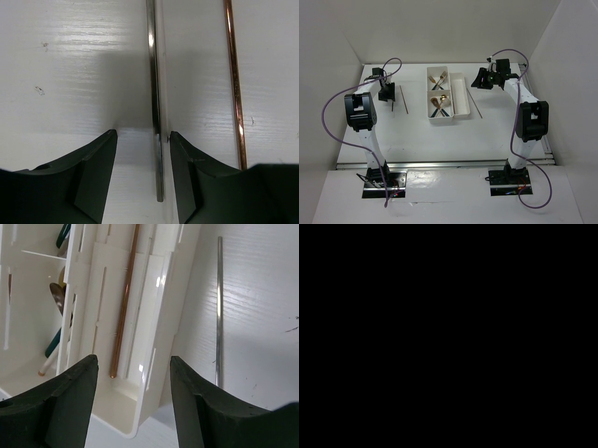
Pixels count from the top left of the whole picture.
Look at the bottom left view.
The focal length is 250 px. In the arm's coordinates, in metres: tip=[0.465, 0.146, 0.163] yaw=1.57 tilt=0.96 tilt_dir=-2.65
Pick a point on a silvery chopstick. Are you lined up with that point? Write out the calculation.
Silvery chopstick: pixel (220, 305)
Going straight down, the gripper lands at: (210, 339)
Offset right in the image ≈ 0.010 m
Offset up in the image ≈ 0.037 m
Image right, in the arm's axes = (cos(yaw), sin(yaw)) = (cos(1.57), sin(1.57)) = (0.001, 1.000)
Image up, in the arm's axes = (-sin(yaw), cos(yaw)) = (-1.000, 0.001)
Move = offset right * image right + offset up * image up = 0.010 * (0.001, 1.000) + 0.037 * (-1.000, 0.001) = (-0.037, 0.010) m
Goal = tip + move = (0.465, 0.146) + (-0.037, 0.010) = (0.428, 0.156) m
Distance to move = sqrt((-0.037)^2 + 0.010^2) = 0.038 m
Lined up (within 0.02 m)? 0.038 >= 0.02, so no
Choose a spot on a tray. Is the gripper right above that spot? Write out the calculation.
Tray: pixel (162, 305)
Going straight down, the gripper lands at: (210, 339)
Offset right in the image ≈ -0.027 m
Offset up in the image ≈ 0.036 m
Image right, in the arm's axes = (cos(yaw), sin(yaw)) = (cos(1.57), sin(1.57)) = (0.001, 1.000)
Image up, in the arm's axes = (-sin(yaw), cos(yaw)) = (-1.000, 0.001)
Move = offset right * image right + offset up * image up = -0.027 * (0.001, 1.000) + 0.036 * (-1.000, 0.001) = (-0.036, -0.027) m
Goal = tip + move = (0.465, 0.146) + (-0.036, -0.027) = (0.429, 0.119) m
Distance to move = sqrt((-0.036)^2 + (-0.027)^2) = 0.045 m
Lined up (within 0.02 m)? 0.045 >= 0.02, so no
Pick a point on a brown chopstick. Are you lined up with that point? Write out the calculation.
Brown chopstick: pixel (126, 292)
Going straight down, the gripper lands at: (210, 339)
Offset right in the image ≈ -0.106 m
Offset up in the image ≈ 0.055 m
Image right, in the arm's axes = (cos(yaw), sin(yaw)) = (cos(1.57), sin(1.57)) = (0.001, 1.000)
Image up, in the arm's axes = (-sin(yaw), cos(yaw)) = (-1.000, 0.001)
Move = offset right * image right + offset up * image up = -0.106 * (0.001, 1.000) + 0.055 * (-1.000, 0.001) = (-0.055, -0.106) m
Goal = tip + move = (0.465, 0.146) + (-0.055, -0.106) = (0.410, 0.040) m
Distance to move = sqrt((-0.055)^2 + (-0.106)^2) = 0.119 m
Lined up (within 0.02 m)? 0.119 >= 0.02, so no
